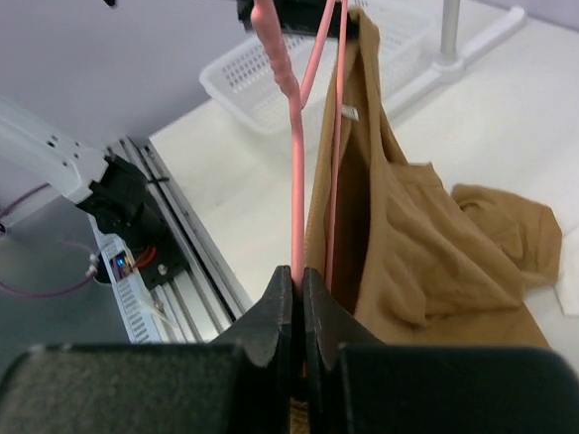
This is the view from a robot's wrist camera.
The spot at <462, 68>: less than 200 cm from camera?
yes
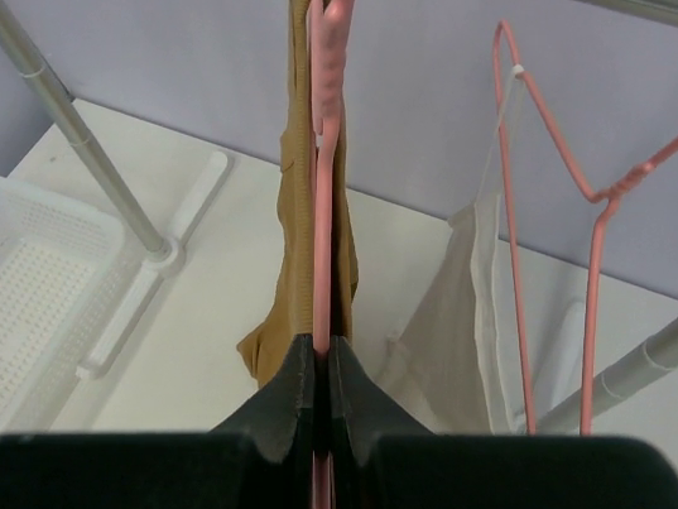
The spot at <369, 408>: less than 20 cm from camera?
yes
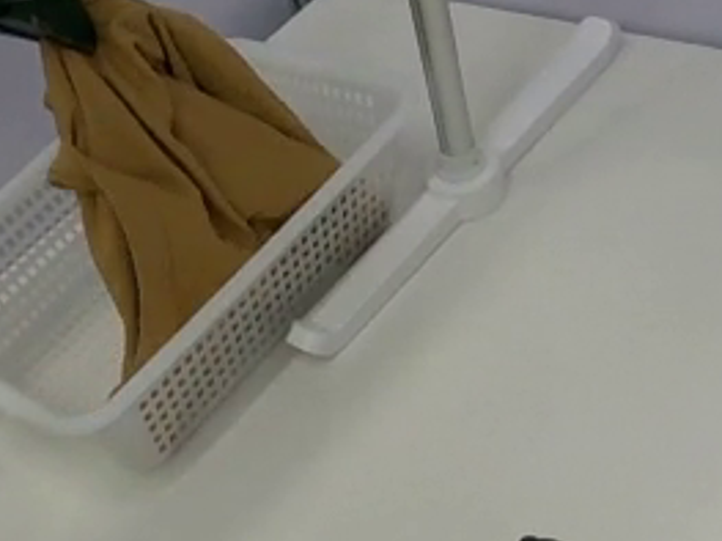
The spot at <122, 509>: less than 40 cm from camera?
no
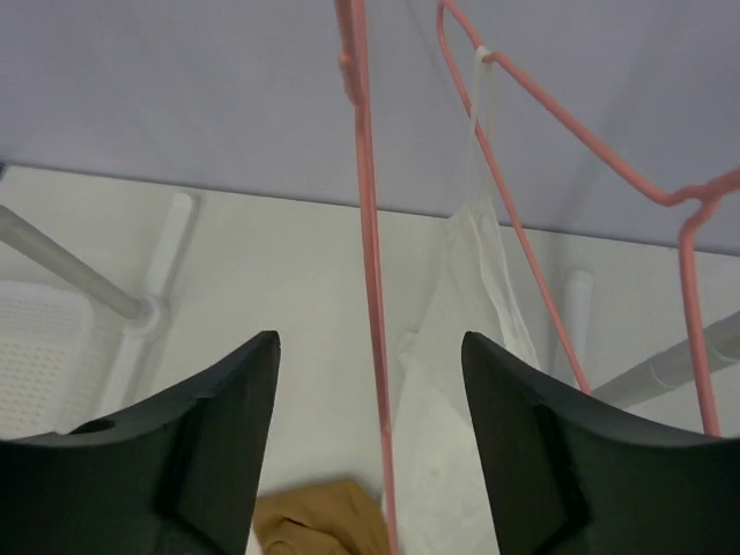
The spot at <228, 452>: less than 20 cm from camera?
yes
